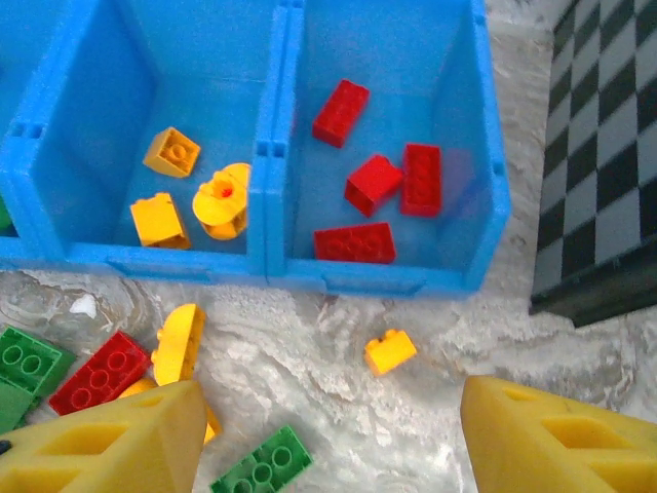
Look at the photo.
**From the camera's view, would pushing the green brick located at column 33, row 365 on its left side make it slide toward the small orange-yellow brick located at column 386, row 353?**
yes

**If the picture were gradually cropped from its right side, which of the green brick located at column 33, row 365 or the small orange-yellow brick located at column 386, row 353 would survive longer?**
the green brick

